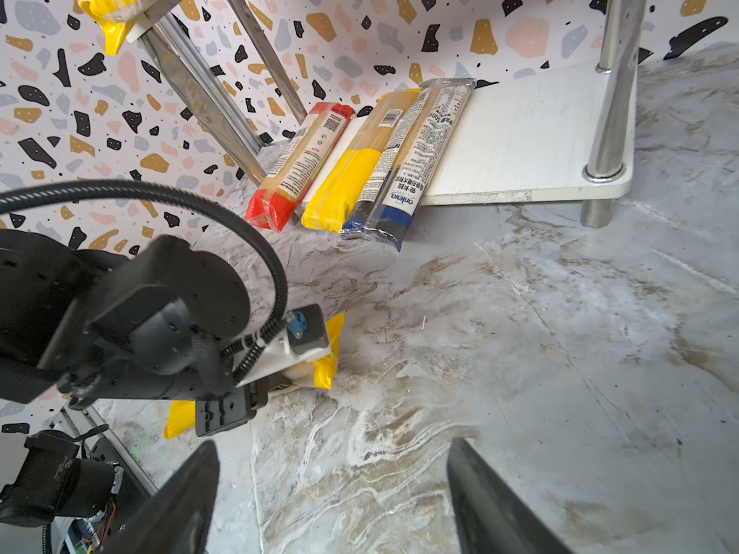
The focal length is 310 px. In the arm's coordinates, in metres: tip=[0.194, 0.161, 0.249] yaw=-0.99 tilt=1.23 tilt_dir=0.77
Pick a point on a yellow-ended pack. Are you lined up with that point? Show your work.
Yellow-ended pack: at (335, 199)
Going straight down, the gripper lands at: (469, 523)
Offset right in the image ≈ -0.065 m
Offset up in the image ≈ 0.327 m
Image right, in the arm's axes = (cos(yaw), sin(yaw)) = (cos(-0.99), sin(-0.99)) = (0.549, -0.836)
Image up, in the arm's axes = (-sin(yaw), cos(yaw)) = (0.836, 0.549)
Move = offset right * image right + offset up * image up = -0.065 * (0.549, -0.836) + 0.327 * (0.836, 0.549) = (0.238, 0.234) m
New position = tip + move = (0.194, 0.161) + (0.238, 0.234) = (0.432, 0.395) m
Distance to move = sqrt(0.238^2 + 0.234^2) = 0.334 m
Lined up (within 0.02 m)? 0.334 >= 0.02, so no
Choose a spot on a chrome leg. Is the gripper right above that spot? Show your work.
Chrome leg: at (596, 208)
Going straight down, the gripper lands at: (469, 523)
Offset right in the image ≈ 0.193 m
Offset up in the image ≈ 0.227 m
Image right, in the arm's axes = (cos(yaw), sin(yaw)) = (cos(-0.99), sin(-0.99)) = (0.549, -0.836)
Image up, in the arm's axes = (-sin(yaw), cos(yaw)) = (0.836, 0.549)
Move = offset right * image right + offset up * image up = 0.193 * (0.549, -0.836) + 0.227 * (0.836, 0.549) = (0.296, -0.037) m
New position = tip + move = (0.194, 0.161) + (0.296, -0.037) = (0.490, 0.124) m
Distance to move = sqrt(0.296^2 + (-0.037)^2) = 0.298 m
Lined up (within 0.02 m)? 0.298 >= 0.02, so no
